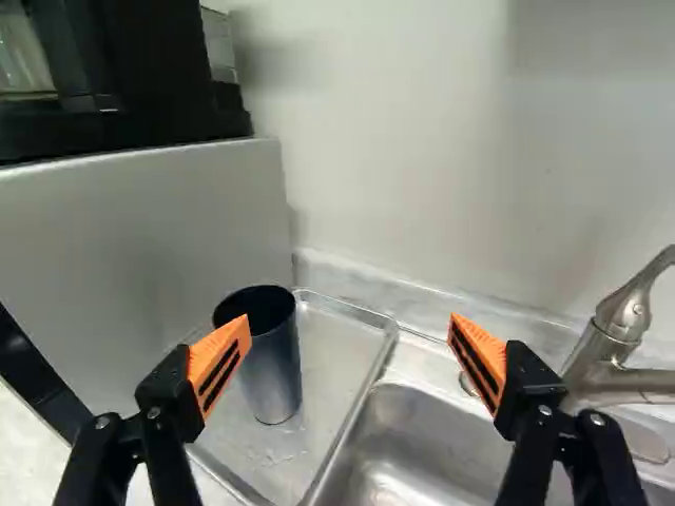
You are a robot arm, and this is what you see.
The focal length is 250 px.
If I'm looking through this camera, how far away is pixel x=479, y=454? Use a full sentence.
The depth of pixel x=479, y=454 is 14.8 inches.
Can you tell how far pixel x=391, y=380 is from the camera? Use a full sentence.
Pixel x=391, y=380 is at a depth of 15.6 inches.
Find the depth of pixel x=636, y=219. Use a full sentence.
In this image, the depth of pixel x=636, y=219 is roughly 12.0 inches.
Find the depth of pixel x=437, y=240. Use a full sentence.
From the look of it, pixel x=437, y=240 is 17.0 inches from the camera.
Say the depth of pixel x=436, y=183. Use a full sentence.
Measured from the camera, pixel x=436, y=183 is 15.4 inches away.
